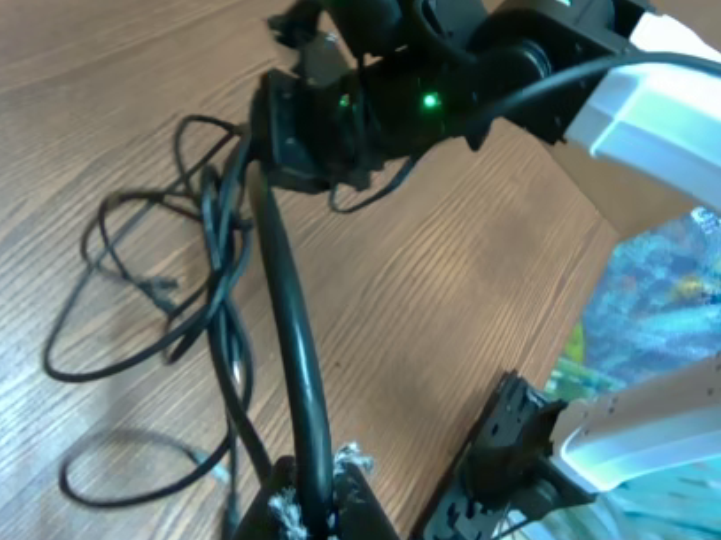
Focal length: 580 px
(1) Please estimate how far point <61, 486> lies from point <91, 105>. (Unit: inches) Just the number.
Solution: 14.5
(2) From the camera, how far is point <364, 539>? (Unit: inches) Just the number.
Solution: 2.6
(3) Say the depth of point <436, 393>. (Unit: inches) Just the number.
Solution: 26.1
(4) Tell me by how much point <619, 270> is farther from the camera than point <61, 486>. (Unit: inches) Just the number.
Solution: 24.4
